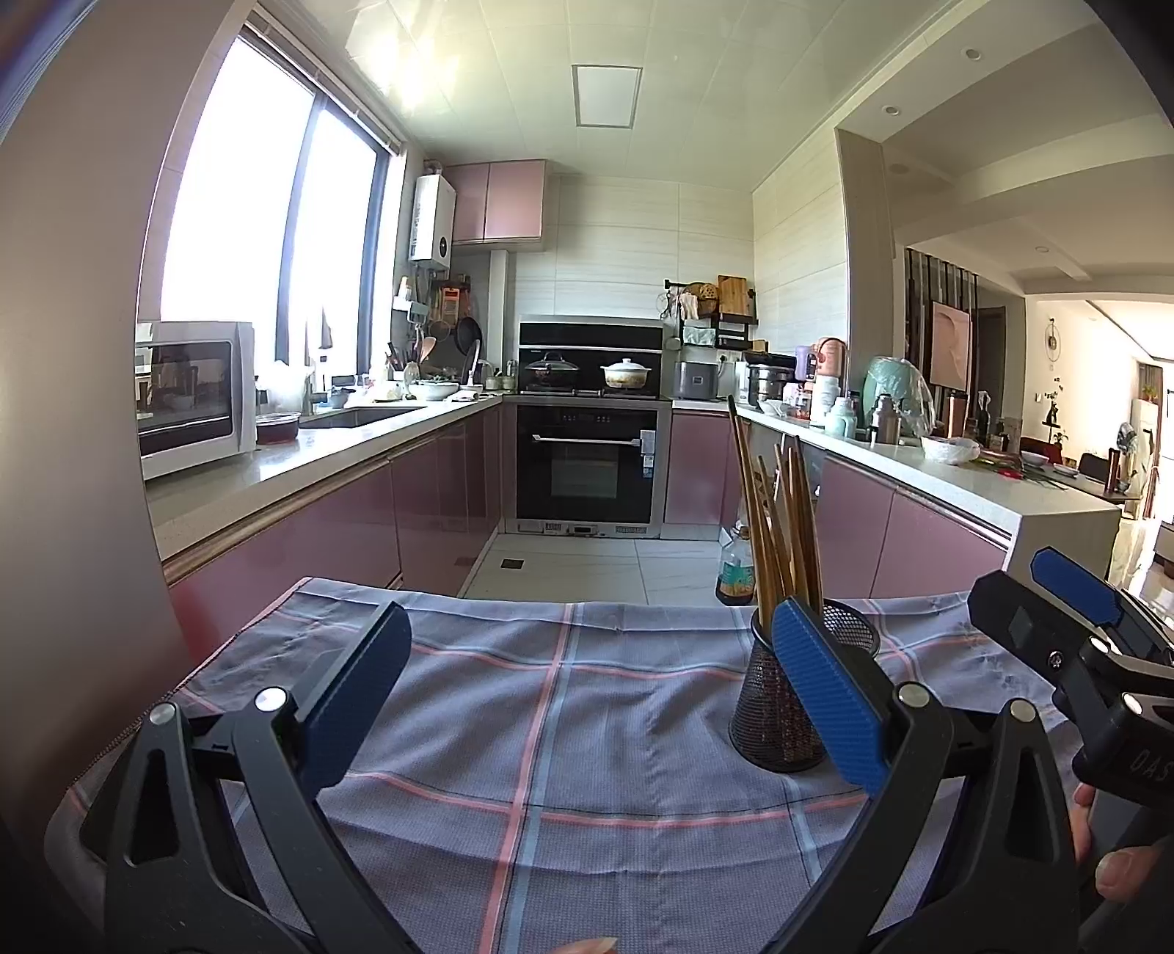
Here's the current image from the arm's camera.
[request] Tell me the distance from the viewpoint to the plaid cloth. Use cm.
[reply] roughly 23.3cm
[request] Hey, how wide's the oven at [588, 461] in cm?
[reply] roughly 87.5cm
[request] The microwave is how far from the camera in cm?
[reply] roughly 56.0cm
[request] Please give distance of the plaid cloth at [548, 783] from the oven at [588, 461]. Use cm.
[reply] roughly 224.6cm
